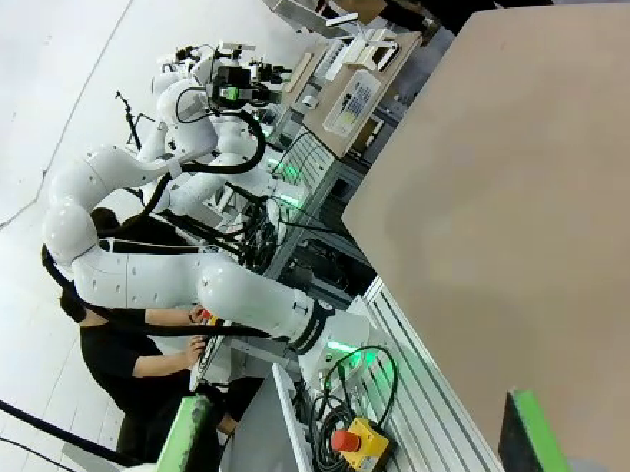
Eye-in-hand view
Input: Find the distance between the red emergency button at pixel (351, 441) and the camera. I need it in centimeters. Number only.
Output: 85.2
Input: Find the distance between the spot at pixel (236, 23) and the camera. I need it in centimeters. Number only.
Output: 345.9
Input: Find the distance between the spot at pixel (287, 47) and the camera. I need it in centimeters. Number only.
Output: 360.2
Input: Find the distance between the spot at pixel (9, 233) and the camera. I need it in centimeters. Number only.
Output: 362.6
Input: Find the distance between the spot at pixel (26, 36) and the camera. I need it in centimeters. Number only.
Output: 313.3
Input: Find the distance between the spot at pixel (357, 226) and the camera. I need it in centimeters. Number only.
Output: 112.0
